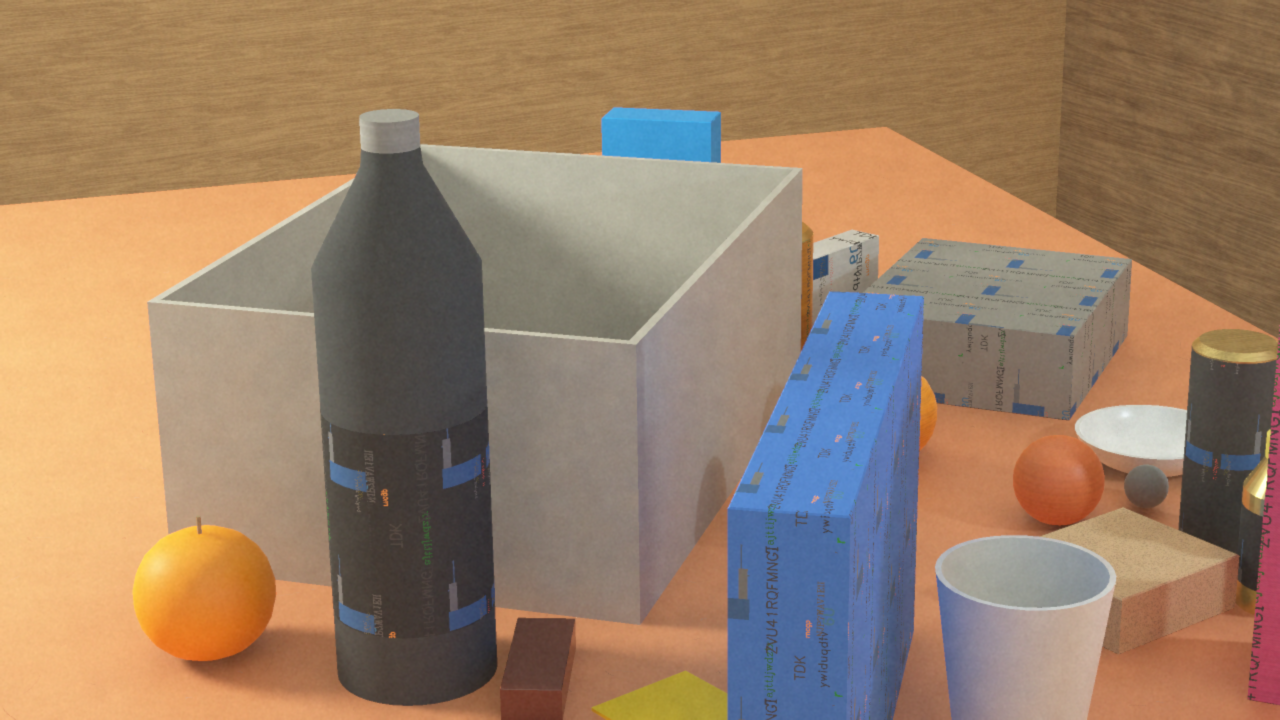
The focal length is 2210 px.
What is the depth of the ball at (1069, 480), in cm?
136.0
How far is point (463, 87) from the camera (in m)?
4.21
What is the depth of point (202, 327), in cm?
129.0
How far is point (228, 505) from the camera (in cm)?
132.5
